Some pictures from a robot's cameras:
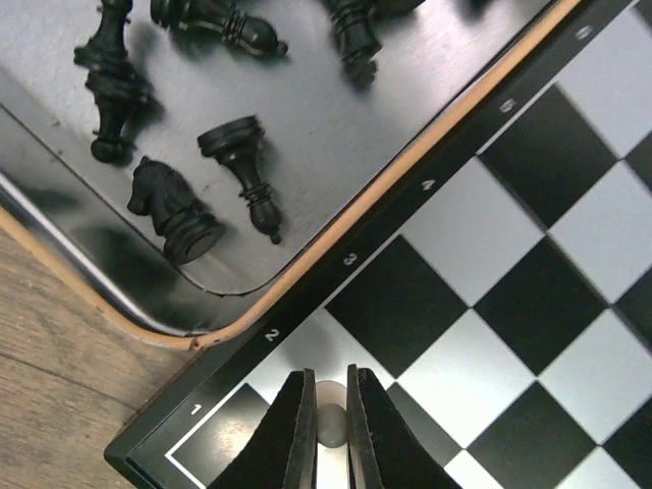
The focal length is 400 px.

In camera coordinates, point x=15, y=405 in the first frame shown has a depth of 13cm.
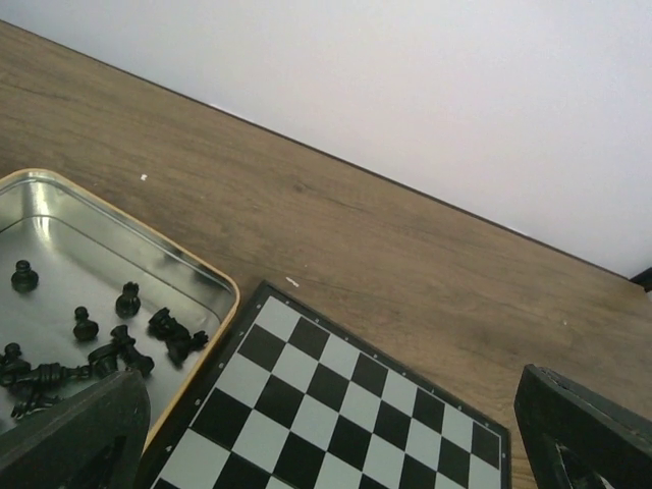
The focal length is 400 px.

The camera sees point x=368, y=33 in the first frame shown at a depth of 11cm.
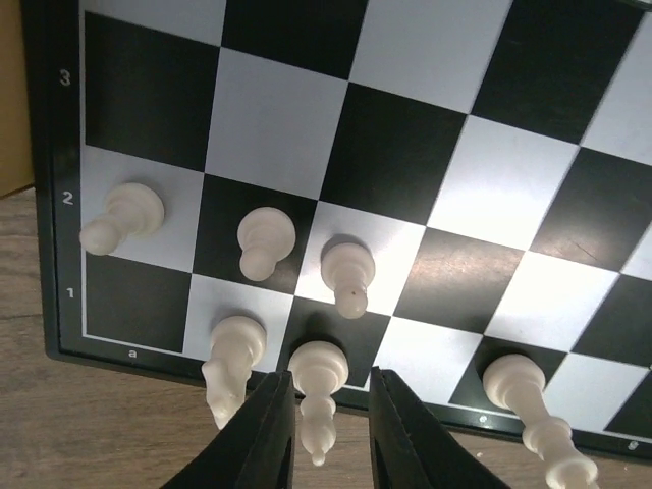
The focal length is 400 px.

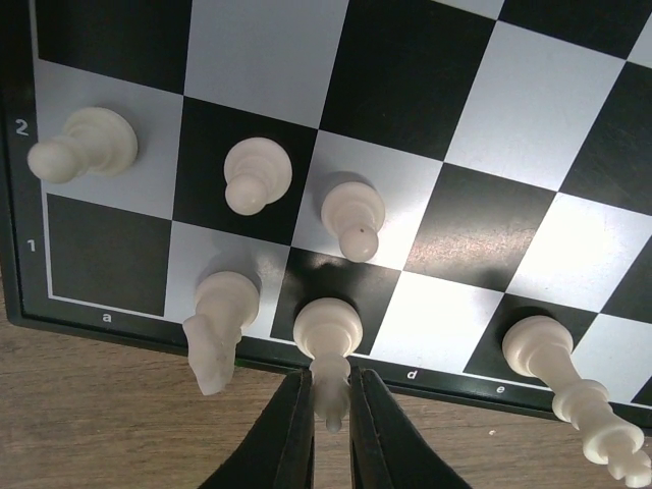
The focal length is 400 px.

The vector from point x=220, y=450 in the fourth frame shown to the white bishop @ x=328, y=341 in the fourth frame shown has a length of 10cm.
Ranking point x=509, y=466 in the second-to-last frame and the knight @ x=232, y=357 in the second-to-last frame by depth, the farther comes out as point x=509, y=466 in the second-to-last frame.
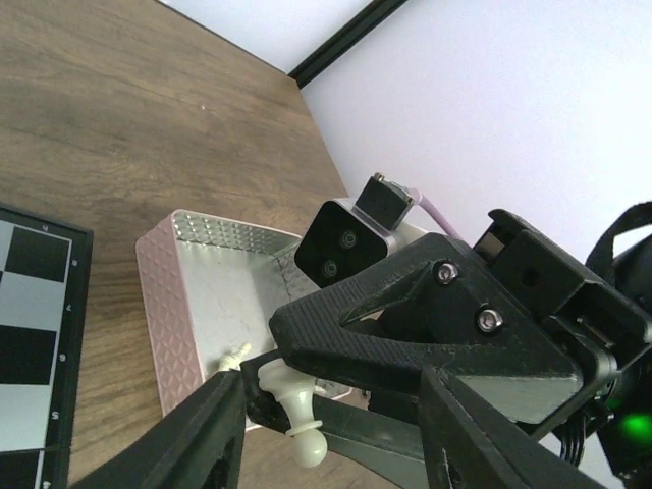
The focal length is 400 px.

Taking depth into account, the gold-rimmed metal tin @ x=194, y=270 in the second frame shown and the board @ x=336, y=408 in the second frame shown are 16cm apart.
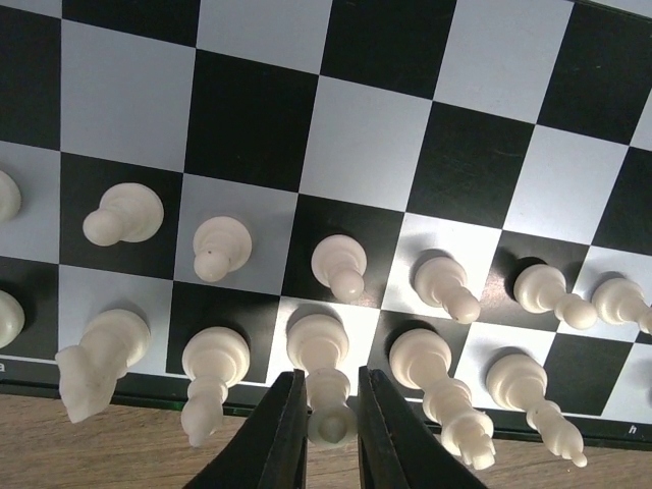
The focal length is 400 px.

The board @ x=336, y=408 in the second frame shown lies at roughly 32cm from the camera.
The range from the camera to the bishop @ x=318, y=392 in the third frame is 12cm.
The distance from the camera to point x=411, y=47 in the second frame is 49cm.
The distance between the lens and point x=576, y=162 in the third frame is 11cm.
